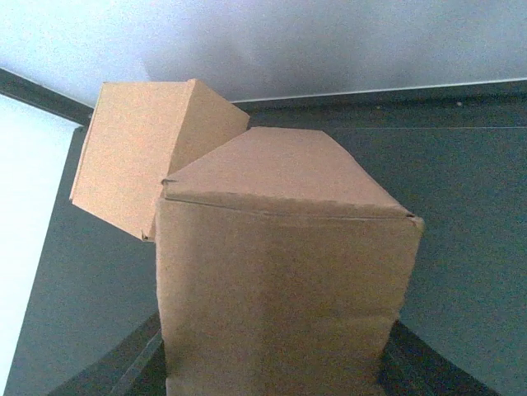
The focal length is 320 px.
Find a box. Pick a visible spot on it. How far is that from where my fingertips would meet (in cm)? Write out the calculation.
Where the fingertips would meet: pixel (269, 311), depth ≈ 9.6 cm
Box: pixel (151, 128), depth ≈ 20.7 cm
Forward = object depth - fingertip depth = 20.7 - 9.6 = 11.1 cm
Right of the fingertips ≈ -7.3 cm
Down from the fingertips ≈ -7.9 cm
Total distance = √(forward² + right² + down²) = √(11.1² + (-7.3)² + (-7.9)²) = 15.5 cm
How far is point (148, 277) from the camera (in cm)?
35.5
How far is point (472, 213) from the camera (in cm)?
19.8
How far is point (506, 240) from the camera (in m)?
0.186
